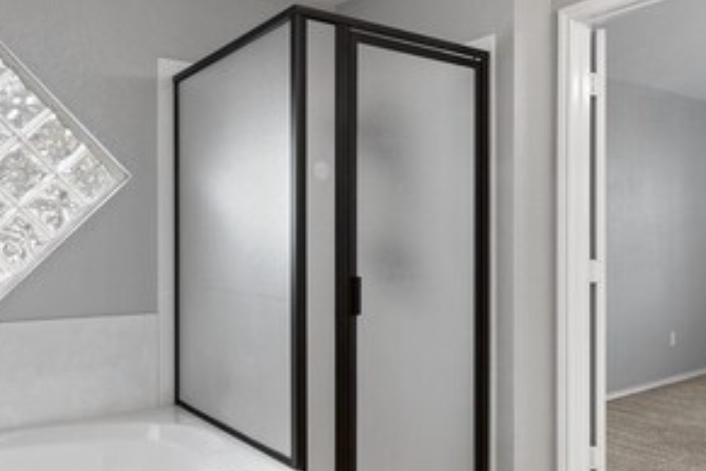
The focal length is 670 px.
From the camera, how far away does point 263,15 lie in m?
3.24

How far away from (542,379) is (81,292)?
1.88 meters

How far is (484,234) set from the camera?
260 cm

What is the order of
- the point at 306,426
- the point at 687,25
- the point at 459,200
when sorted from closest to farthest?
the point at 306,426 < the point at 459,200 < the point at 687,25

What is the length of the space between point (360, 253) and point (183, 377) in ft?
3.55

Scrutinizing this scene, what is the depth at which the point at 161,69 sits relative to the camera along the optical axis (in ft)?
9.59

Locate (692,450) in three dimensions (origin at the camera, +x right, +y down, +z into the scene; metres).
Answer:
(1.92, 1.22, 3.78)

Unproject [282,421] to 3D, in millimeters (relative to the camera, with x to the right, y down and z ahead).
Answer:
(-235, 619, 2180)

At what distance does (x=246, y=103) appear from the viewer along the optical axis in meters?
2.41

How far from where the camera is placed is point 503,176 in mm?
2579

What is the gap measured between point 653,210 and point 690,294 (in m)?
0.92

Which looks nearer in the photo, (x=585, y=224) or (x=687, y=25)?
(x=585, y=224)

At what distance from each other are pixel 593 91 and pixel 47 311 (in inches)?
91.7

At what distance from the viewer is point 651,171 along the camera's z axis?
548cm

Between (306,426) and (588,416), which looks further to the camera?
(588,416)

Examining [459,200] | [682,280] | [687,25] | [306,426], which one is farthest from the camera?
[682,280]

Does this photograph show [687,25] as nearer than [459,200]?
No

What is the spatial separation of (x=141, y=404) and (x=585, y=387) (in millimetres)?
1830

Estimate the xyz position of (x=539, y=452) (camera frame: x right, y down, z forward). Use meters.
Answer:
(0.72, 0.85, 2.59)

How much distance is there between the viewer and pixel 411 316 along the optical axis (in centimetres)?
240

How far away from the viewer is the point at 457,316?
2.52 m

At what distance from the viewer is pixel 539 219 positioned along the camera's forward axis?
2617 millimetres

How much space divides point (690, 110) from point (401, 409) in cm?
478
